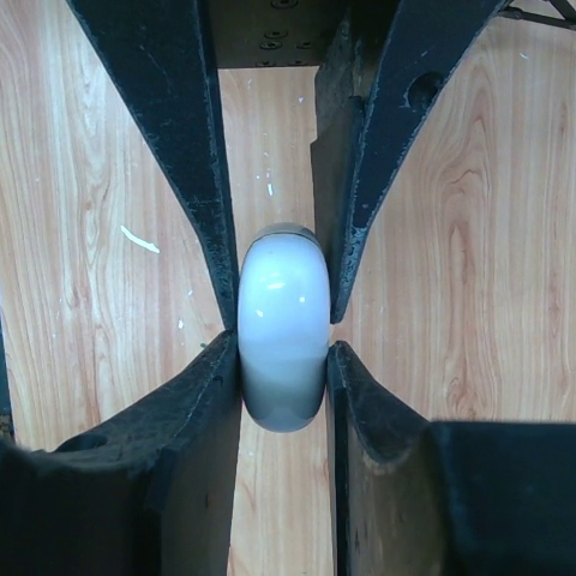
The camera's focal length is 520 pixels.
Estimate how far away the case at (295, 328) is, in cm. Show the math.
Real size ~ 2.2 cm
Opposite edges: (238, 328), (330, 328)
Size in the image = 330 - 238 = 92 px
Depth = focal length * real size / size in the image = 520 * 2.2 / 92 = 12.4 cm
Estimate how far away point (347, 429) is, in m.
0.087
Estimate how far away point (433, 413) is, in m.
0.430
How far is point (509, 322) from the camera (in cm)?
42.3
